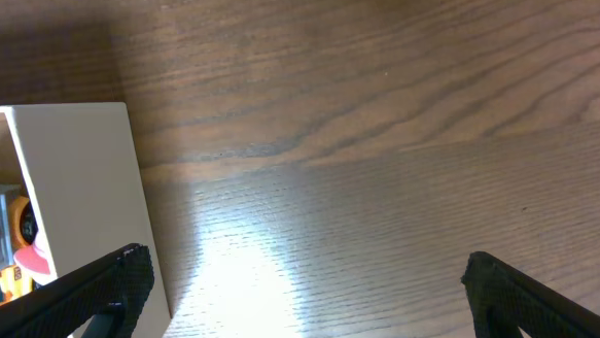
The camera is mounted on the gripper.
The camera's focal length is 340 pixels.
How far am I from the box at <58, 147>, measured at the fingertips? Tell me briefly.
That's about 6.3 inches.
